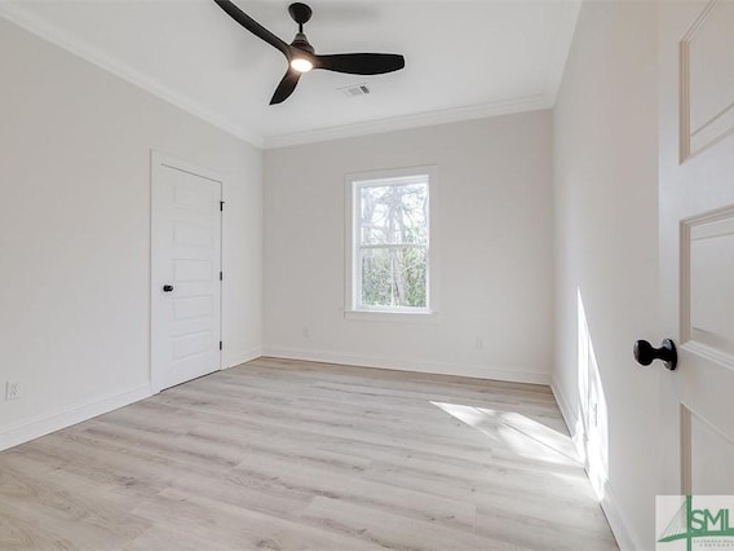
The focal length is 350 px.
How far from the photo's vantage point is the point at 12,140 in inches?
91.3

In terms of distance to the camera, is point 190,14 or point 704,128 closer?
point 704,128

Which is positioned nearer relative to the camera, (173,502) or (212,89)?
(173,502)

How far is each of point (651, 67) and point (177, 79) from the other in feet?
11.4

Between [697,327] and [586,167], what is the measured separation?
163 cm

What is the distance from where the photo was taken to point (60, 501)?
175 cm

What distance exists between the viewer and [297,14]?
7.31 feet

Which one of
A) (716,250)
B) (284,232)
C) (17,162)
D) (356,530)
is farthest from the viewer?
(284,232)

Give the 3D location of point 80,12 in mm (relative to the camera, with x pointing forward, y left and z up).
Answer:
(2359, 1896, 1744)

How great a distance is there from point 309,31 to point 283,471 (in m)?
2.86

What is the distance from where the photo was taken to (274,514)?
1621 mm

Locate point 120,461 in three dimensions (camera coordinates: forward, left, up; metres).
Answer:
(2.11, 1.46, -1.10)

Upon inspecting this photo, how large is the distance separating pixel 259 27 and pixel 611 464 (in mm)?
2886

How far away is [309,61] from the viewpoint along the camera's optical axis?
234cm

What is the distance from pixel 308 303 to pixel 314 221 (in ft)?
3.33

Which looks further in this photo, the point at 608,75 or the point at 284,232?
the point at 284,232

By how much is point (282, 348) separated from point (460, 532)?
11.0 ft

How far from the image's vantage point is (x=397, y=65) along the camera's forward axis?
7.69 feet

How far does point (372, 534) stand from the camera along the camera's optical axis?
4.84 feet

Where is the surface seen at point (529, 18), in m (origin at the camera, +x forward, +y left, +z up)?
(2.31, -1.09, 1.71)

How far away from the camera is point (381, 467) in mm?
1982

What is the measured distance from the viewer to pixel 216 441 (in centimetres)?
231

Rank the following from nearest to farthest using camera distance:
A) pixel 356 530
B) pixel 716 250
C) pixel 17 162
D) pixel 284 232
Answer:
pixel 716 250 → pixel 356 530 → pixel 17 162 → pixel 284 232
